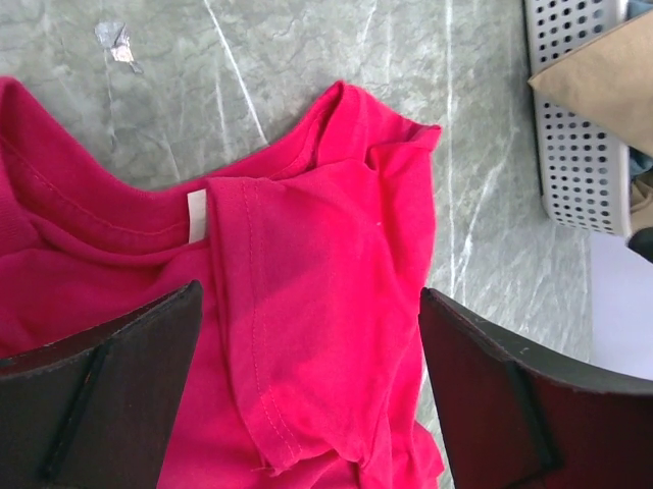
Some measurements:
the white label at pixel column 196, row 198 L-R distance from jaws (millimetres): left by 46
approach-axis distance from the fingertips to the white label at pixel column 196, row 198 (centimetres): 3.4
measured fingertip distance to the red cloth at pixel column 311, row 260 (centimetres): 5.3
